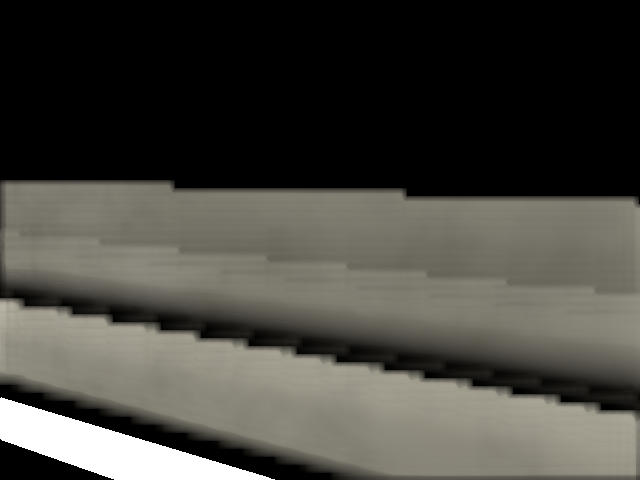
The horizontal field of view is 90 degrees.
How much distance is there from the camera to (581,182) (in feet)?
1.51

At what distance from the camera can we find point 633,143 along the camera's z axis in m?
0.44

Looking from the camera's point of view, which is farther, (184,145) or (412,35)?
(184,145)

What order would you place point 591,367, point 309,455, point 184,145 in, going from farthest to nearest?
point 184,145
point 309,455
point 591,367

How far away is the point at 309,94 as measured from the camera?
22.27 inches

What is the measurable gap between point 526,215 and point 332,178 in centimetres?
30.5

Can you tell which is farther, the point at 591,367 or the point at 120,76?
the point at 120,76

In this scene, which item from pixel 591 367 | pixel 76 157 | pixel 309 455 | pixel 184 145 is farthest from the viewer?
pixel 76 157

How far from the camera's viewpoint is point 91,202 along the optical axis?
71.1 centimetres

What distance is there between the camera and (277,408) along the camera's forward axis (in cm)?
60.5

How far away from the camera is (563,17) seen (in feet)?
1.50

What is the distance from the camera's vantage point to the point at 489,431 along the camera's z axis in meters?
0.51

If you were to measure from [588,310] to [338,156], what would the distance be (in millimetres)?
441

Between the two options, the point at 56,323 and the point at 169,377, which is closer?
the point at 169,377

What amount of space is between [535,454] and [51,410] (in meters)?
1.01

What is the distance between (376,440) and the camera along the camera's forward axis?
0.56 m

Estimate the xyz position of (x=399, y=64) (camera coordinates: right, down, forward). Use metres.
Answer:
(0.129, -0.284, 0.522)

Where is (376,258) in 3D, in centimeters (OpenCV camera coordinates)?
(9.5, 3.1, 54.4)

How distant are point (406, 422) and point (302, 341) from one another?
0.720 feet

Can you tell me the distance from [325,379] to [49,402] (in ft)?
2.29

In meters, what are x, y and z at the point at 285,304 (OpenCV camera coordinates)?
(-0.063, 0.119, 0.593)

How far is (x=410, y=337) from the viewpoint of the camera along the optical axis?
0.53 metres

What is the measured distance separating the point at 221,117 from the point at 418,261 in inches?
17.68
